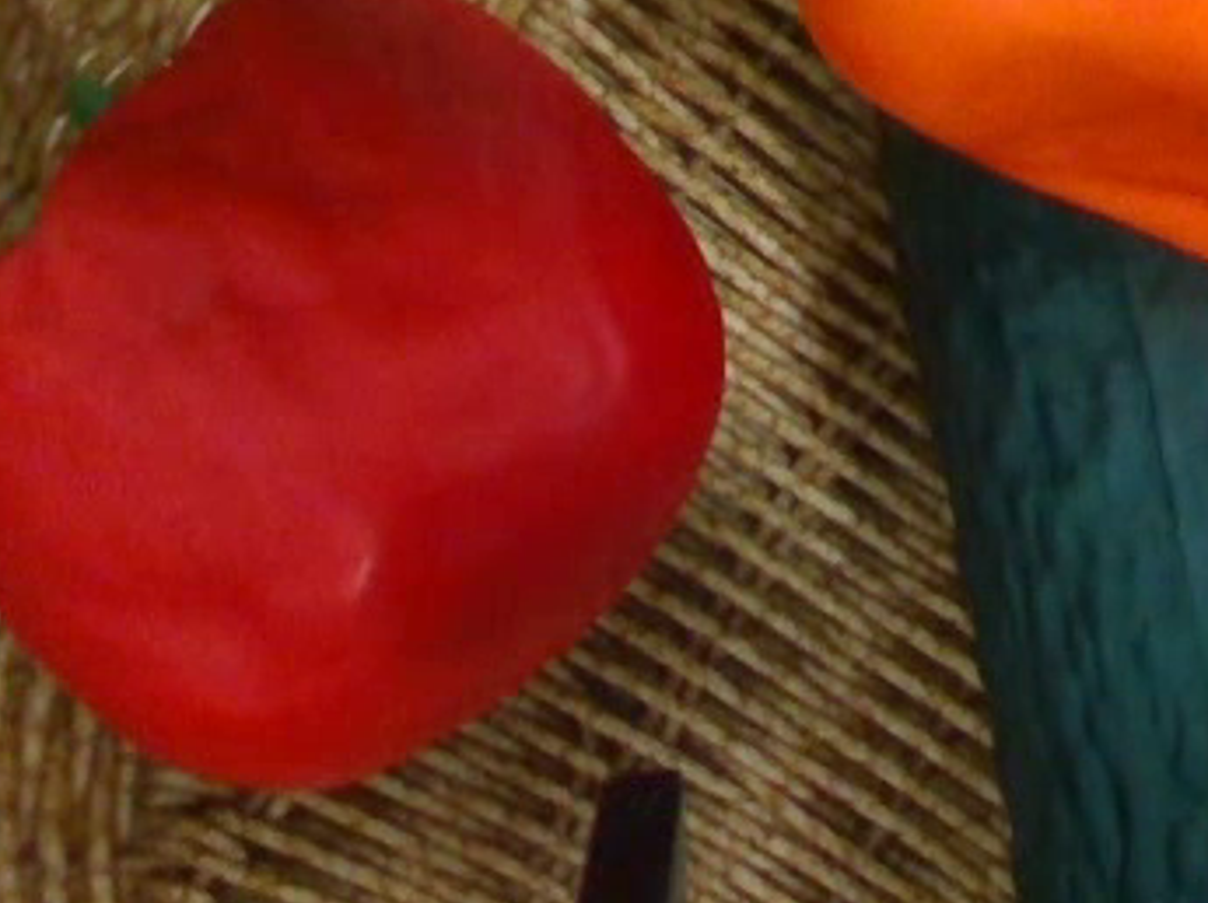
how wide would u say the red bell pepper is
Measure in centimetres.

7.6cm

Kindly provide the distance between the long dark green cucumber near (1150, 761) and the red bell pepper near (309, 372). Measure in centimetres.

8.7cm

